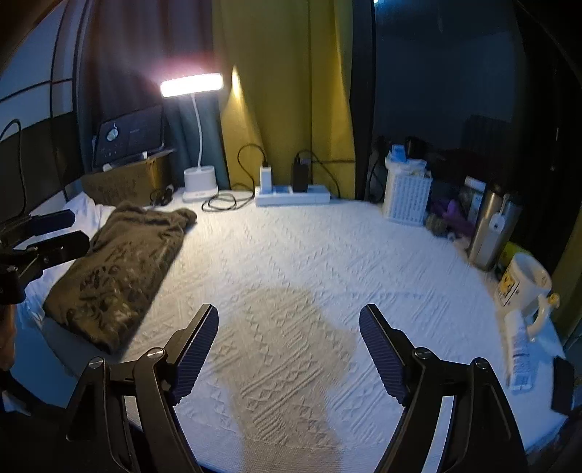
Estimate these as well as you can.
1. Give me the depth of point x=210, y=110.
18.7 inches.
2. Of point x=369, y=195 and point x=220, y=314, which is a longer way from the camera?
Point x=369, y=195.
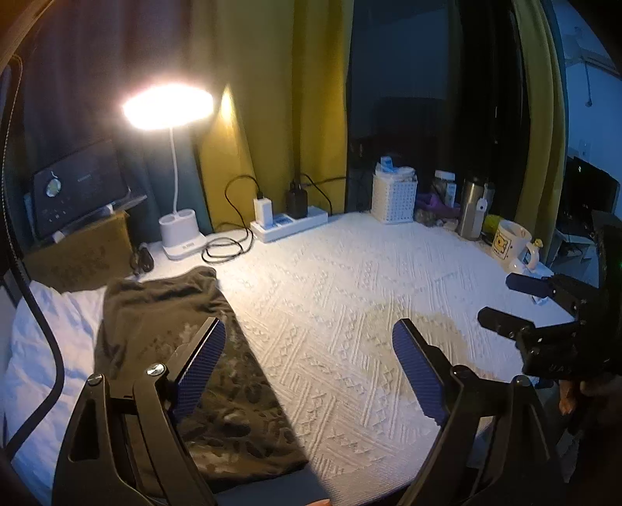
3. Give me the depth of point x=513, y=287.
7.5 inches.
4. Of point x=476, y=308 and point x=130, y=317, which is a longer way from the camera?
Point x=476, y=308.
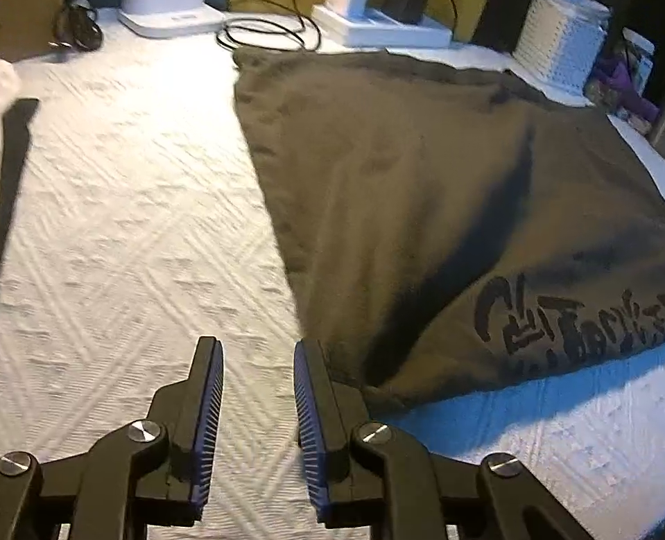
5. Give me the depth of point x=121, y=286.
6.9 inches.
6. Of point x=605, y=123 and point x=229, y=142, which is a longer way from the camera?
Point x=605, y=123.
